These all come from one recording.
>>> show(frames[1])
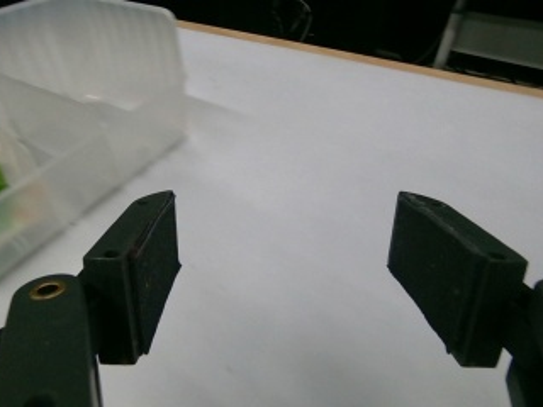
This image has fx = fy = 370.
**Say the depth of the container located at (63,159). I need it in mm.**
206mm

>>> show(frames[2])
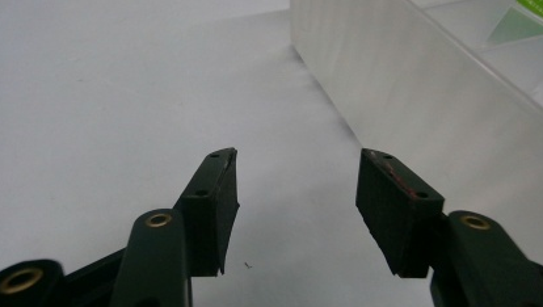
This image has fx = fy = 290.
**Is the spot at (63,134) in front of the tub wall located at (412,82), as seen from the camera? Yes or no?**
No

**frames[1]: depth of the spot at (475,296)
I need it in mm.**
73mm

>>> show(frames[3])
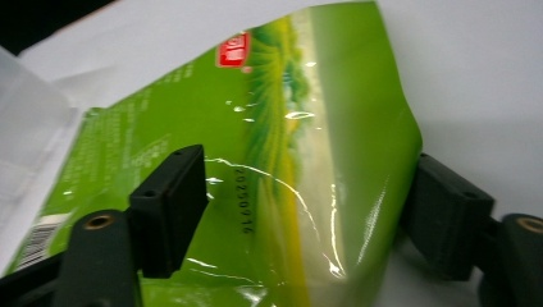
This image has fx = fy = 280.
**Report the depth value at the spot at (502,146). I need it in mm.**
103mm

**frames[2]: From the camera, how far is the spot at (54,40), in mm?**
241mm

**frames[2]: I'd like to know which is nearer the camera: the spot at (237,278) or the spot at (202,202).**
The spot at (202,202)

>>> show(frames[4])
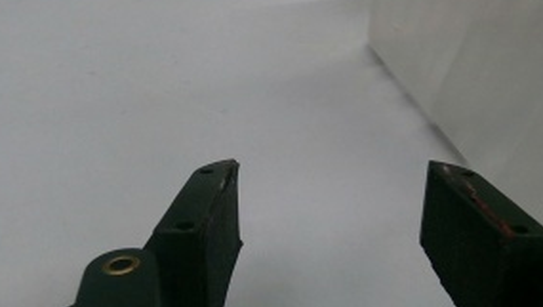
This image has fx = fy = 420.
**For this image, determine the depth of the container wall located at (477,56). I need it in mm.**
176mm

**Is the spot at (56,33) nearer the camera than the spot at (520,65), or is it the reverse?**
The spot at (520,65)

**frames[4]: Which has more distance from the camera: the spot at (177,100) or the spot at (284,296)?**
The spot at (177,100)

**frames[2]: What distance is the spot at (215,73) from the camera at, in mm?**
222mm

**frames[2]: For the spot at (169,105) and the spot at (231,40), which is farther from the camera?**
The spot at (231,40)

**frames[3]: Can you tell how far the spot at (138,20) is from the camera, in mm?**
334mm

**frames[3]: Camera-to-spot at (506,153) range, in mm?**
102mm

